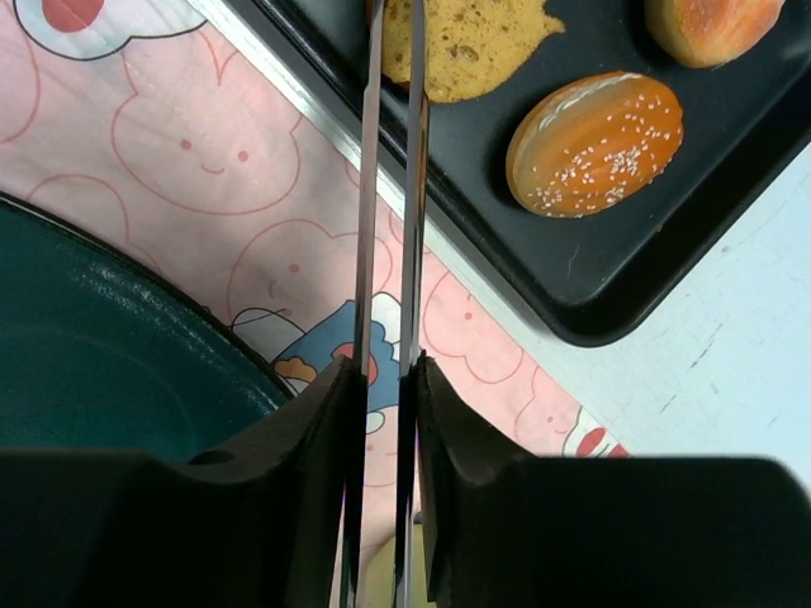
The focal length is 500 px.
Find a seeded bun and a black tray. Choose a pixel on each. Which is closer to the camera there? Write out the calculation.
Seeded bun: at (596, 127), depth ≈ 19.4 cm
Black tray: at (608, 285), depth ≈ 26.8 cm
Compare the depths: 19.4 < 26.8
Closer: seeded bun
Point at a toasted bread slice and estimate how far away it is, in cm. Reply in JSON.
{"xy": [469, 44], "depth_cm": 18.5}
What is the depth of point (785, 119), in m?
0.261
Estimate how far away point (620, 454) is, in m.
0.314
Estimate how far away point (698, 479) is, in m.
0.033
